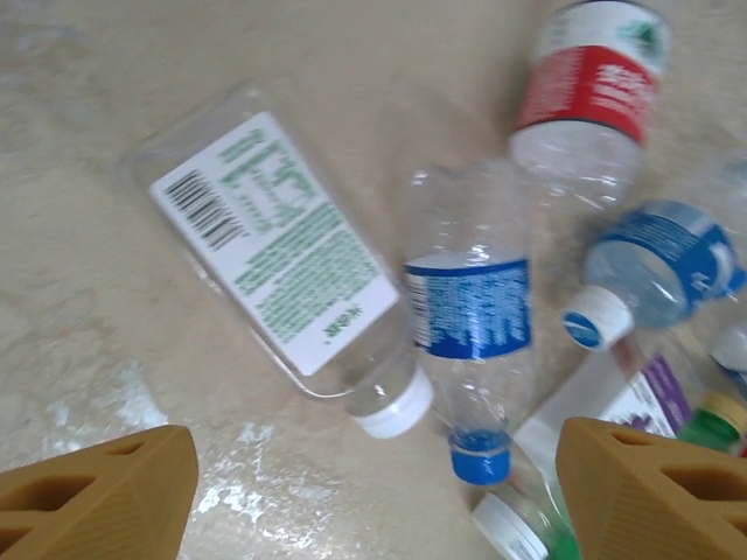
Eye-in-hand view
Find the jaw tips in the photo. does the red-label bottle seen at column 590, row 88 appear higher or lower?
In the photo, the red-label bottle seen at column 590, row 88 appears higher than the jaw tips.
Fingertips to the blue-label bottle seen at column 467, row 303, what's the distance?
About 11 centimeters straight-line.
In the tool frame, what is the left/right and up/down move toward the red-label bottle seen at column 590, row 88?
10 centimeters right and 6 centimeters up to line up with the red-label bottle seen at column 590, row 88.
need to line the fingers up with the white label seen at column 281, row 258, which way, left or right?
Looks like left.
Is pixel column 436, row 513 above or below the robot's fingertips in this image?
Pixel column 436, row 513 appears below the robot's fingertips in the image.
